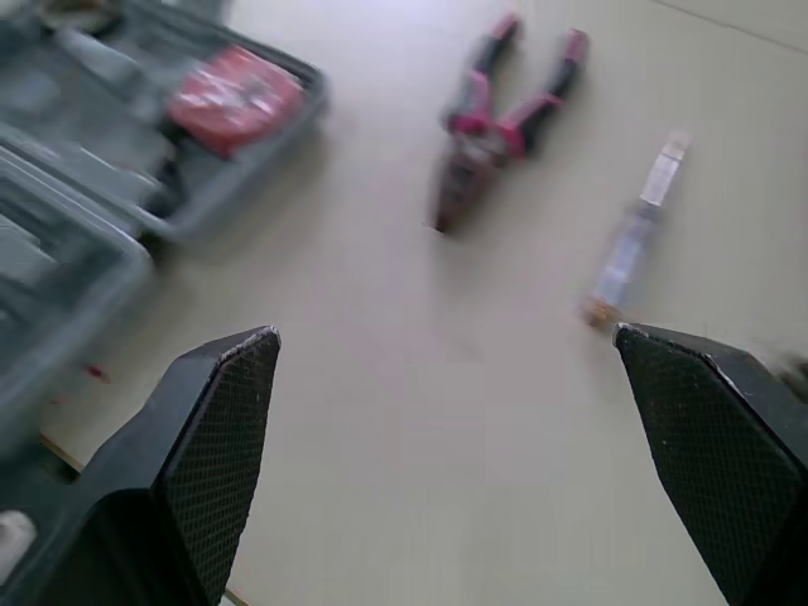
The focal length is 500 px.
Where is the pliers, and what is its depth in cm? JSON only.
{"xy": [486, 142], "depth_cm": 23.4}
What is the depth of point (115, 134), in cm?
25.1
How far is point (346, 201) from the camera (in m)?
0.235
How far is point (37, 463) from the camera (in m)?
0.177
